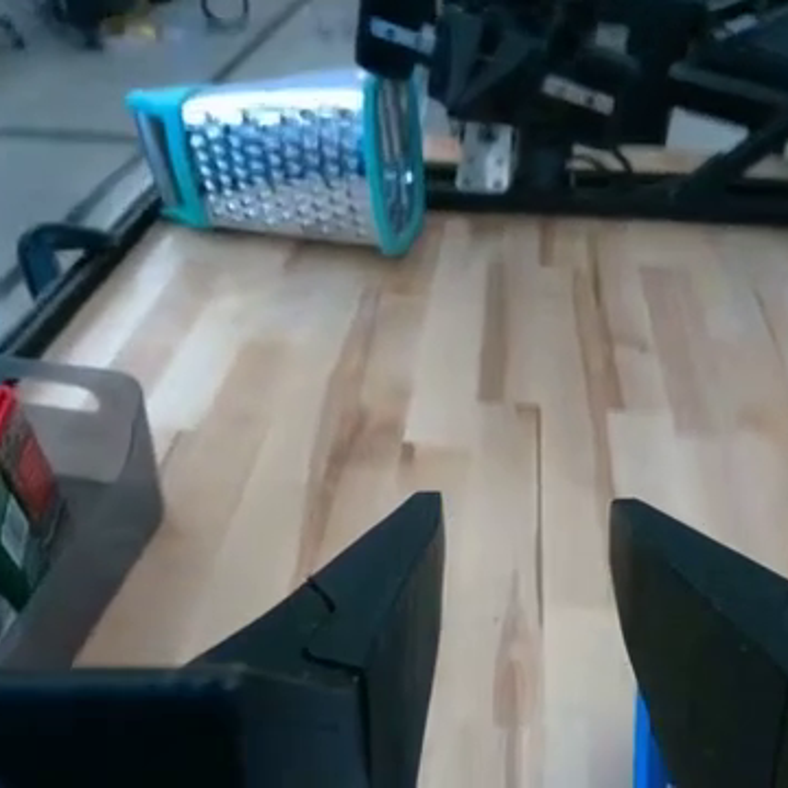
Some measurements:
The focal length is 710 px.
- Lateral offset, tool tip to the grey translucent bin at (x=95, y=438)?
- In the left-right direction, the grey translucent bin is displaced from the claw by 217 millimeters to the left.
- Given the gripper's current pointing direction, how far ahead of the fingertips is the grey translucent bin?
- Projected onto the approach axis, the distance from the fingertips to the grey translucent bin comes to 266 millimeters.
